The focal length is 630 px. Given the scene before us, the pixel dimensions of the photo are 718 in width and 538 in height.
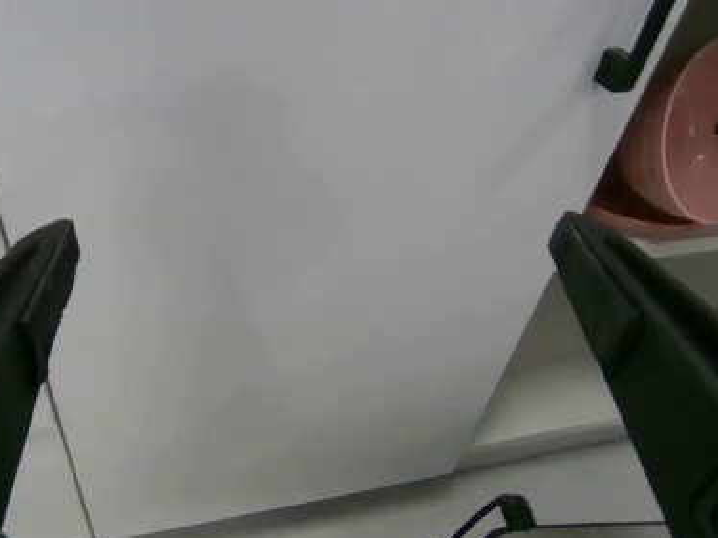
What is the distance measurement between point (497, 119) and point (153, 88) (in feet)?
0.64

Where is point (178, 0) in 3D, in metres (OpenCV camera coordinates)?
(-0.079, -0.117, 0.268)

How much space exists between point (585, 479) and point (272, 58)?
733 mm

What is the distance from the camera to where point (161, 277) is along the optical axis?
0.37m

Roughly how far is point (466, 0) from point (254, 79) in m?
0.11

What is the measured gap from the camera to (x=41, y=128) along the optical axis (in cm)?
28.4

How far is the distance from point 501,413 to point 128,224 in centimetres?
53.8

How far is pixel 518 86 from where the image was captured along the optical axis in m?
0.36

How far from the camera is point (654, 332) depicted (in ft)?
0.34

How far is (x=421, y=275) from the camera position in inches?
17.64

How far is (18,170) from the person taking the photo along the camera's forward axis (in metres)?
0.29

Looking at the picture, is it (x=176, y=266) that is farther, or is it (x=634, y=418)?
(x=176, y=266)

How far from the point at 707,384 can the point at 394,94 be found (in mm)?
271

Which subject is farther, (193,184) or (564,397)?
(564,397)

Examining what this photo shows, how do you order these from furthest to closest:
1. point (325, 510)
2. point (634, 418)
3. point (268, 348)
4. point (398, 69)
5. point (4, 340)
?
1. point (325, 510)
2. point (268, 348)
3. point (398, 69)
4. point (634, 418)
5. point (4, 340)

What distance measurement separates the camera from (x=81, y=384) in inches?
16.09

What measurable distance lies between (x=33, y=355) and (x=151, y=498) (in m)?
0.49

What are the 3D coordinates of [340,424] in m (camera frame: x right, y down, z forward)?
(-0.017, 0.136, 0.550)

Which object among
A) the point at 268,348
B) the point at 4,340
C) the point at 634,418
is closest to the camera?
the point at 4,340

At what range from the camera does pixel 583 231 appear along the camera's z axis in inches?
5.04

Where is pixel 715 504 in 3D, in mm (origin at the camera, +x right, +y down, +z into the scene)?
(47, 31, 90)

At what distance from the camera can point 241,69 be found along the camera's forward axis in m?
0.30

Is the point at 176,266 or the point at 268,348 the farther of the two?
the point at 268,348
